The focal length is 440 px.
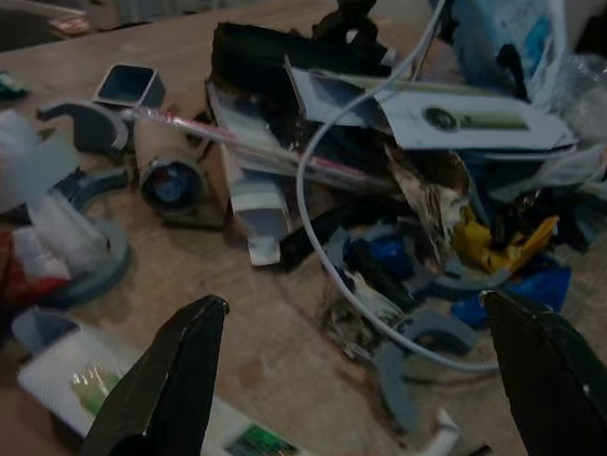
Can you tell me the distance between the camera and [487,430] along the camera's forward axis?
7.71 inches

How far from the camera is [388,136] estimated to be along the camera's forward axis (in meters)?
0.292

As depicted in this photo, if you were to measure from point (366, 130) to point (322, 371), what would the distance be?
16.2 centimetres

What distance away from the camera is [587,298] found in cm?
26.0

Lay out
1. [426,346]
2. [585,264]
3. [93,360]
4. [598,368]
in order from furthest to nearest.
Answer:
[585,264] → [426,346] → [93,360] → [598,368]

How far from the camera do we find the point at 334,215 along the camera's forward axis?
27.8 cm

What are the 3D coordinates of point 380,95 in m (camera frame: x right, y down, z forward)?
(0.052, -0.090, 0.305)

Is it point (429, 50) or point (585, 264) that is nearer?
point (585, 264)

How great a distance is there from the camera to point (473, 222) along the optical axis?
0.273 metres

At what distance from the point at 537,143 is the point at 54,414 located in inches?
12.82

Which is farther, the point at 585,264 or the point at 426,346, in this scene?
the point at 585,264

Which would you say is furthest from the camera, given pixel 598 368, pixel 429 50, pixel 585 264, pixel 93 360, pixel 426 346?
pixel 429 50

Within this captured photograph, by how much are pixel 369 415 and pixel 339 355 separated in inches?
1.30

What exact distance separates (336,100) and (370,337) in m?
0.164

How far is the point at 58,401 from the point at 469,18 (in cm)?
35.5

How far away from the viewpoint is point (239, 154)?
29.1 centimetres

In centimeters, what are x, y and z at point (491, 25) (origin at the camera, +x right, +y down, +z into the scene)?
(14.4, -15.6, 34.4)

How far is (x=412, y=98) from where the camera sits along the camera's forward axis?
31.1cm

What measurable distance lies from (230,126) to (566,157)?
23.3cm

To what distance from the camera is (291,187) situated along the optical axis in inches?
11.91

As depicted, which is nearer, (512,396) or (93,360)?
(512,396)

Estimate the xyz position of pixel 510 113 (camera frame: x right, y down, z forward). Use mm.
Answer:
(154, -85, 330)

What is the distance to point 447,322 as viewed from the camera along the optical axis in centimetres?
23.0
